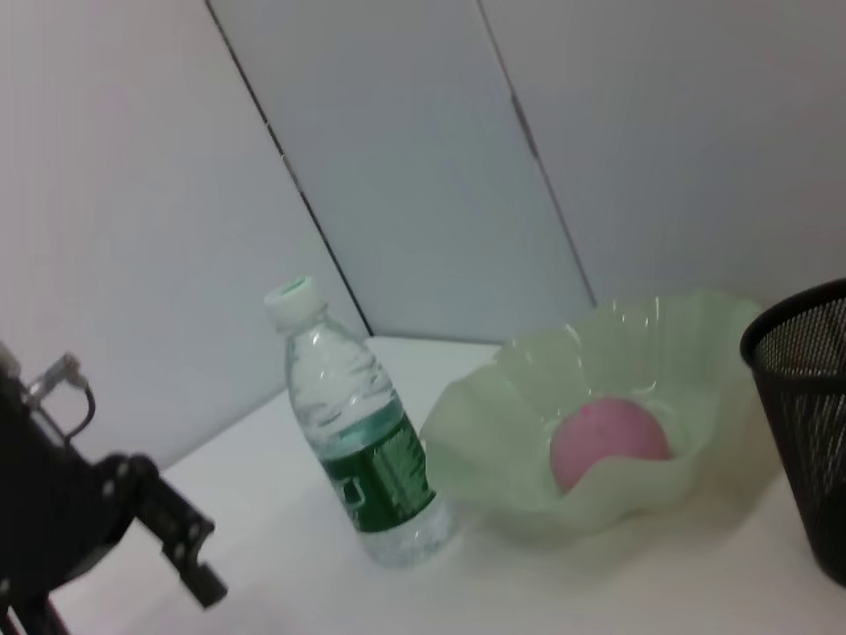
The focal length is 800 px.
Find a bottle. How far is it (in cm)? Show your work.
Pixel: (357, 443)
Opposite edges: (286, 286), (422, 558)
Apparent span = sqrt((422 - 286)^2 + (558 - 286)^2) = 304 px
Actual span ≈ 17.9 cm
Depth = focal length * actual span / apparent span = 800 * 17.9 / 304 = 47.1 cm
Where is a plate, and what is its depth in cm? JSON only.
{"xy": [476, 437], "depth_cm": 51.5}
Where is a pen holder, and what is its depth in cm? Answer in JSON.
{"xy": [807, 410], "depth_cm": 29.5}
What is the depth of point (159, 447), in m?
0.824
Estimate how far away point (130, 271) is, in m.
0.800
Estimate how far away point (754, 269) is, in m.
0.480
